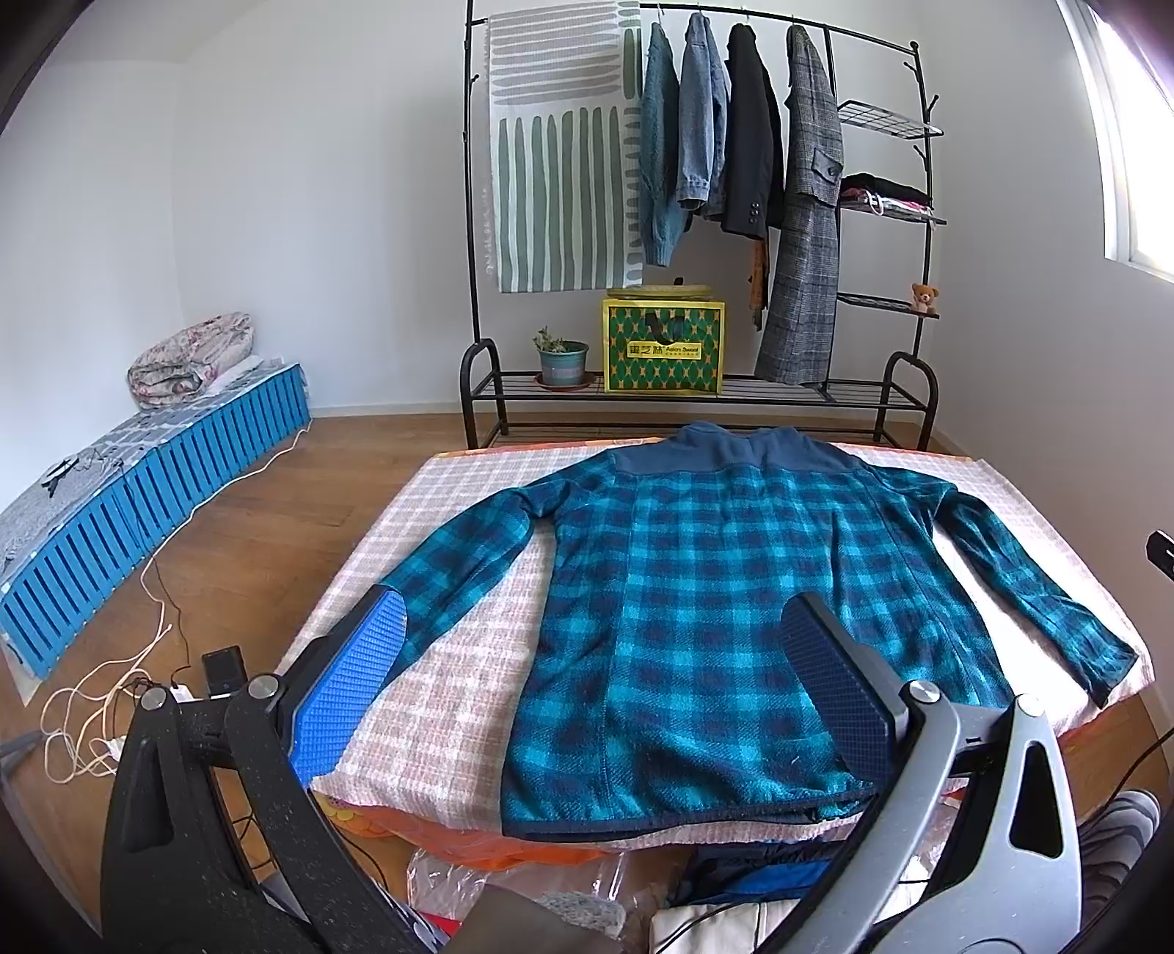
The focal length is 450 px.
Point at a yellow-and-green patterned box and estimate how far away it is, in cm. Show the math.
Position in the image: (662, 346)
Edges: (604, 345), (722, 348)
Apparent size = sqrt((722 - 604)**2 + (348 - 345)**2) = 118 px
Physical size ~ 32.4 cm
Depth = focal length * physical size / apparent size = 450 * 32.4 / 118 = 123.6 cm
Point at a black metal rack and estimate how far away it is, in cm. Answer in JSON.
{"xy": [858, 395], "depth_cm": 130.4}
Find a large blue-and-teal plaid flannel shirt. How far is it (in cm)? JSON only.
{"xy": [662, 707], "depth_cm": 33.0}
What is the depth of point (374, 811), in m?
0.293
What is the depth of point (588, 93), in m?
0.921
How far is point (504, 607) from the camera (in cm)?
47.5
